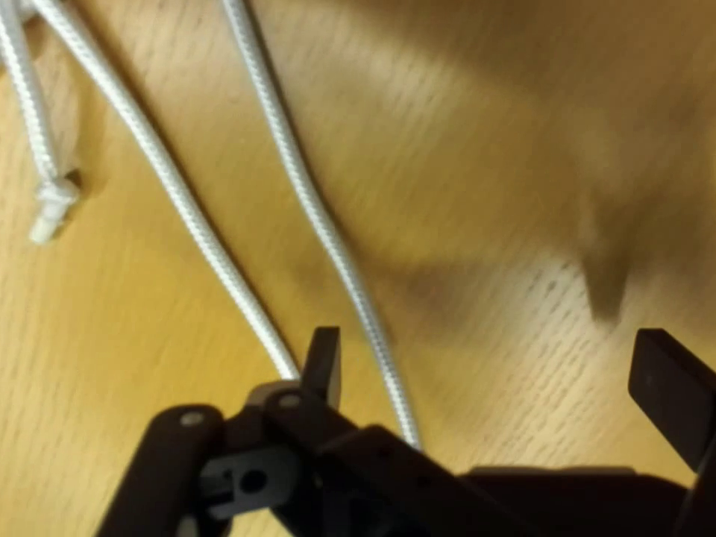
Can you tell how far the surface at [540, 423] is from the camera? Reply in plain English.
Looks like 190 millimeters.
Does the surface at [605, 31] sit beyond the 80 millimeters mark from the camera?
Yep
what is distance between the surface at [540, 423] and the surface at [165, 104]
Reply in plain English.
161 millimeters or so.
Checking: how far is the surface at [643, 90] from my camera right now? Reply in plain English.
Somewhere near 142 millimeters.
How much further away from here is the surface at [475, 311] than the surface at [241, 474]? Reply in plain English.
64 millimeters.
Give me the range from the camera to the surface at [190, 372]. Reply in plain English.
205 millimeters or so.
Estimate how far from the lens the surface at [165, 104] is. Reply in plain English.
The camera is 165 millimeters from the surface at [165, 104].
